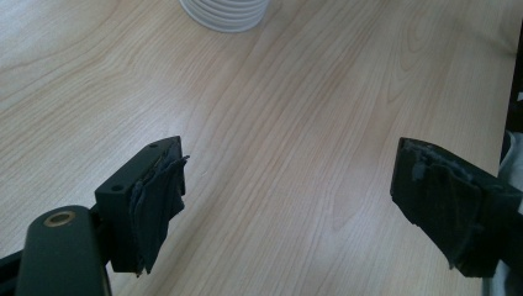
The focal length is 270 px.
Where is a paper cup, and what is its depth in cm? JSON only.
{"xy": [227, 15], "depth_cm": 19.4}
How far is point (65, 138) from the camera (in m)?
0.153
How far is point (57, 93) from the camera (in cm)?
15.9
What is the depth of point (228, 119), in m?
0.186
